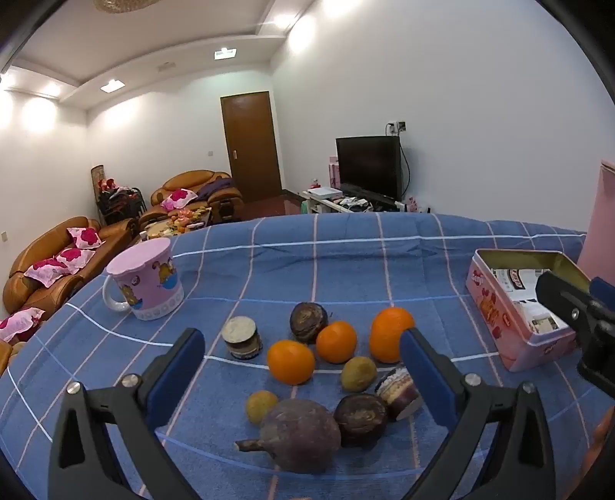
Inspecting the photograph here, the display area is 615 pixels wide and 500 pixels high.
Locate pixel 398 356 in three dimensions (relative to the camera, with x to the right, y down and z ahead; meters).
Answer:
(0.078, 0.075, 0.167)

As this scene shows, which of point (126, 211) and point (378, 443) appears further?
point (126, 211)

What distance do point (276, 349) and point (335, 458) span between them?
9.6 centimetres

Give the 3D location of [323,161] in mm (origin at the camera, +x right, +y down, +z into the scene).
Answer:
(278, -1208, 2626)

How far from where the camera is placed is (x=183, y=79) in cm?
284.7

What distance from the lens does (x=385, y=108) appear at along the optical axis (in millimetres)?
1413

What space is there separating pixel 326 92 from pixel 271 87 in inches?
86.64

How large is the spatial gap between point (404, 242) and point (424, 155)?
4.413ft

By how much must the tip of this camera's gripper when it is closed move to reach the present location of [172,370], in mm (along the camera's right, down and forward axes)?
(-46, 4, -61)

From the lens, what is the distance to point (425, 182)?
1324mm

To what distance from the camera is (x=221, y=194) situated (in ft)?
9.964

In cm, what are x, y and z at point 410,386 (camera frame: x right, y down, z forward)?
(7.0, 7.9, 12.3)

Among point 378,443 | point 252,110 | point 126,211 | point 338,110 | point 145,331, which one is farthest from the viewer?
point 252,110

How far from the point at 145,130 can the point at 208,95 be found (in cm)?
128.4

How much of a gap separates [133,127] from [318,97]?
127.54 inches

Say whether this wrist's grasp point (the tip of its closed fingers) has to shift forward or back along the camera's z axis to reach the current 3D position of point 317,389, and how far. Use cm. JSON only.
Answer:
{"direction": "forward", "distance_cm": 3.7}

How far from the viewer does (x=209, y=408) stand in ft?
0.501

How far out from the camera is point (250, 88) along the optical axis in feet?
11.104

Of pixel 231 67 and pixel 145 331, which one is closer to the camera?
pixel 145 331

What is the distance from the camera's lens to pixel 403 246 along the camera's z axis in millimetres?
287

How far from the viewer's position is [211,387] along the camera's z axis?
17.2 cm

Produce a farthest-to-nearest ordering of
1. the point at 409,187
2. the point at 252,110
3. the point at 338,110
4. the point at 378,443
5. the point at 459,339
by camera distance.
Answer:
the point at 252,110
the point at 338,110
the point at 409,187
the point at 459,339
the point at 378,443

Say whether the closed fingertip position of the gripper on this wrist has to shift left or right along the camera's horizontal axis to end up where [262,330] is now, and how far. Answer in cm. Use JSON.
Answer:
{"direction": "left", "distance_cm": 3.9}

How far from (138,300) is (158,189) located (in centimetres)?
389.0

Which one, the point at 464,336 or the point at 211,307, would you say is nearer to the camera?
the point at 464,336

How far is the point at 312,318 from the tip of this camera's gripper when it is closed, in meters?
0.084

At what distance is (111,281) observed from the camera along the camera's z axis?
0.821 ft
